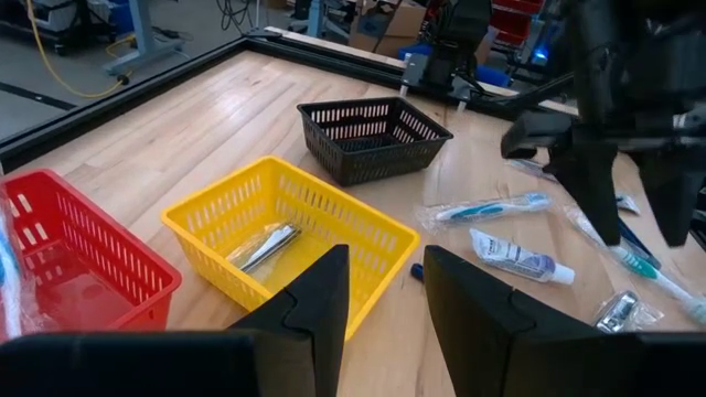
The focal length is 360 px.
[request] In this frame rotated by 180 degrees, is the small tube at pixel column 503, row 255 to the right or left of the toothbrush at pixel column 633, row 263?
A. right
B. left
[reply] A
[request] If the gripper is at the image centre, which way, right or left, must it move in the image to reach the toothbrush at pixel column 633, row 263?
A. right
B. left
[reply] A
